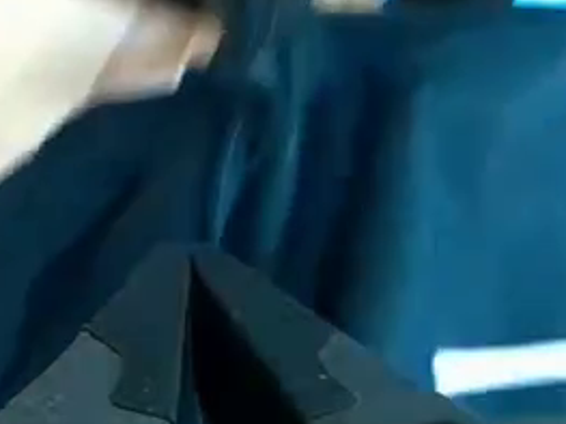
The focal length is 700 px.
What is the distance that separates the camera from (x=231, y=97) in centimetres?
23.4

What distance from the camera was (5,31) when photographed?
0.433 metres

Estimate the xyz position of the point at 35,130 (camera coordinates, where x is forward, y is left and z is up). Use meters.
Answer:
(0.381, 0.141, 0.046)

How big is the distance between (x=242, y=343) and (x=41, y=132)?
1.115 ft

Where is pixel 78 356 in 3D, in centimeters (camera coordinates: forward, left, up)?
(6.8, 2.0, -1.4)

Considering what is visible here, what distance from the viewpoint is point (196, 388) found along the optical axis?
0.314 ft

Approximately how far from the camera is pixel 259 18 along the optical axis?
0.235 meters

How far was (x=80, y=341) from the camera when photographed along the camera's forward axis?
2.81 inches

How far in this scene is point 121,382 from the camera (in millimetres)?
64

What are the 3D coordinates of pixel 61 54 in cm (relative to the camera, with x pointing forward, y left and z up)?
(44.1, 14.5, 10.4)

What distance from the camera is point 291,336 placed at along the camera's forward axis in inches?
3.01

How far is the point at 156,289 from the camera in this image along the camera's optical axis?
8.6 cm

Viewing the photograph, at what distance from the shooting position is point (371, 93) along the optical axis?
291 mm
